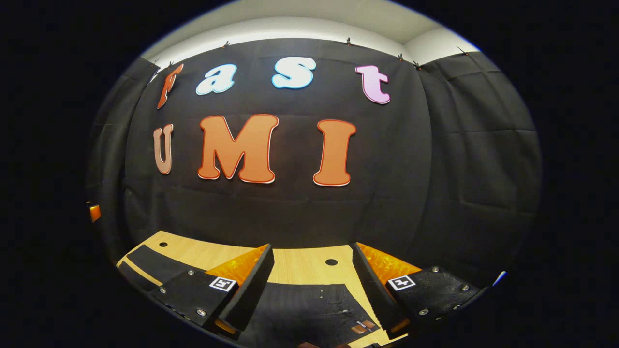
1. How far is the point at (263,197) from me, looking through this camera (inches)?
roughly 23.2 inches
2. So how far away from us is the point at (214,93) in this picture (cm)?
roughly 52.2 centimeters
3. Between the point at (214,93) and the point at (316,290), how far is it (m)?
roughly 1.010 meters
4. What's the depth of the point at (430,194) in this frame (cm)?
roughly 64.7 centimeters
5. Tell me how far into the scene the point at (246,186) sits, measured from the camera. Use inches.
roughly 22.5 inches
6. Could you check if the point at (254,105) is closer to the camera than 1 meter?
yes
